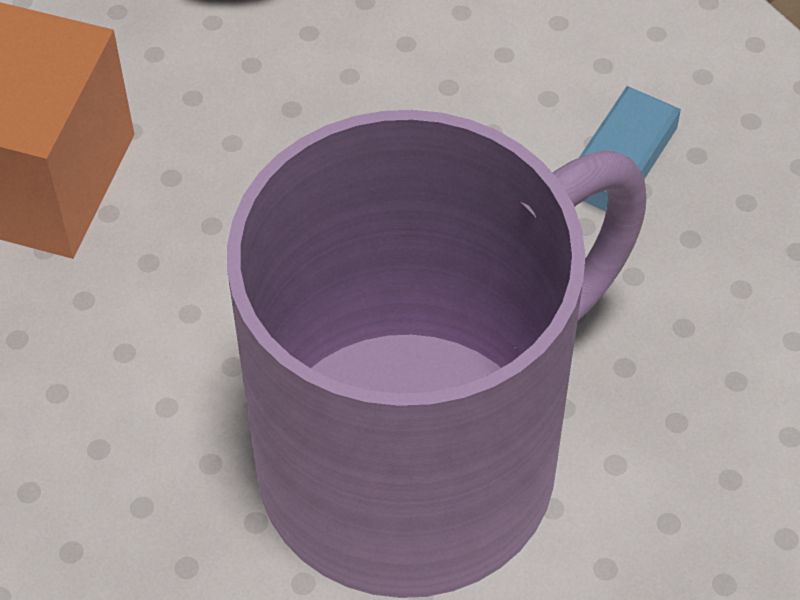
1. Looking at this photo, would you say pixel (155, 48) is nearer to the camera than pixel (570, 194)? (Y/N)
N.
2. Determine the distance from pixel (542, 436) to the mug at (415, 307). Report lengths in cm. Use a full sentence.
The actual distance between pixel (542, 436) and the mug at (415, 307) is close to 7.8 centimeters.
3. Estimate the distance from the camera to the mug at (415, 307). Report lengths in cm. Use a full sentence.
By my estimate, the mug at (415, 307) is 51.0 centimeters from the camera.
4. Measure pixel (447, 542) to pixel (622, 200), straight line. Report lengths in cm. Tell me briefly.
The distance separating pixel (447, 542) and pixel (622, 200) is roughly 9.6 centimeters.
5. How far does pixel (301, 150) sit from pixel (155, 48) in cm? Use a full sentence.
A straight line from pixel (155, 48) to pixel (301, 150) would be 16.4 centimeters long.
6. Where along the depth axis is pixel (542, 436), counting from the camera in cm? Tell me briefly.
The depth of pixel (542, 436) is 44.4 centimeters.
